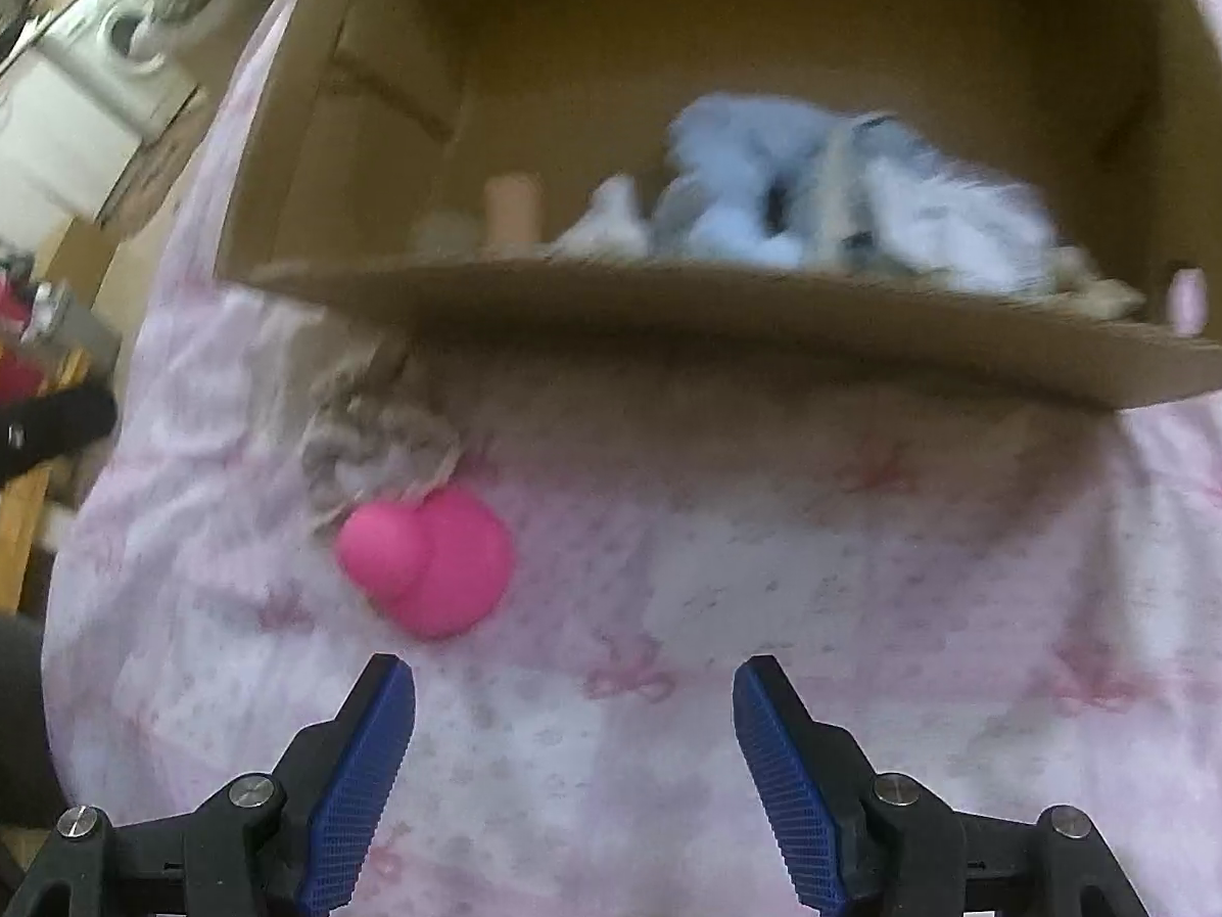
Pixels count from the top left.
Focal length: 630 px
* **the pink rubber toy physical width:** 46 millimetres.
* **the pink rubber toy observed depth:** 170 millimetres.
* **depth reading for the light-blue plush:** 167 millimetres.
